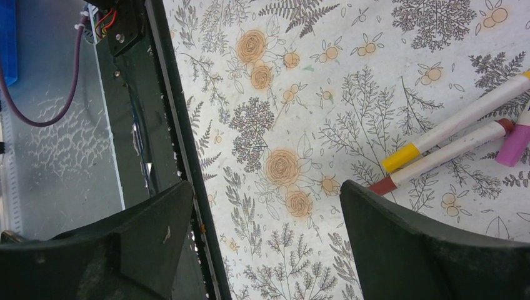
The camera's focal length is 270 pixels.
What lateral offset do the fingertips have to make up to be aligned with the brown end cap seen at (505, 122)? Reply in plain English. Something like 17.8 cm right.
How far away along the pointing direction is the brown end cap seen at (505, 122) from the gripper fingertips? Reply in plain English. Roughly 6.4 cm ahead of the tips.
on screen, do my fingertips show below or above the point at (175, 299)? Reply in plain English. In the frame, the fingertips are above the point at (175, 299).
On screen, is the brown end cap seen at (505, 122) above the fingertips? Yes.
